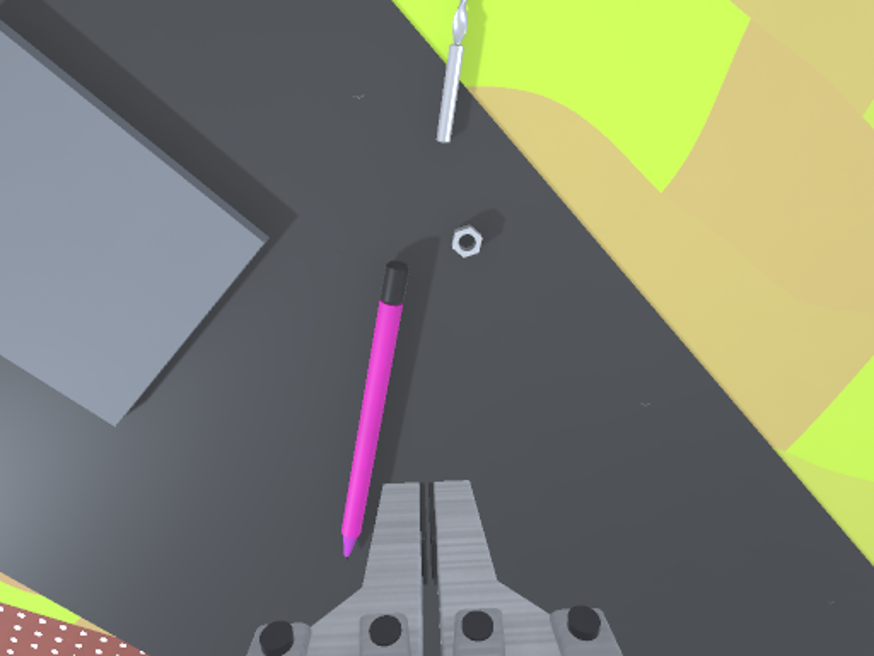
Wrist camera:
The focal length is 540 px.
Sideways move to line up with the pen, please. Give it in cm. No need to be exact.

Left by 2 cm.

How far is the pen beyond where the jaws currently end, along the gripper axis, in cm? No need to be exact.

Around 10 cm.

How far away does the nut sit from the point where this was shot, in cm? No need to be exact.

Around 19 cm.

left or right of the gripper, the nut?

Right.

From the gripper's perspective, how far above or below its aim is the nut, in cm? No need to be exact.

Up by 3 cm.

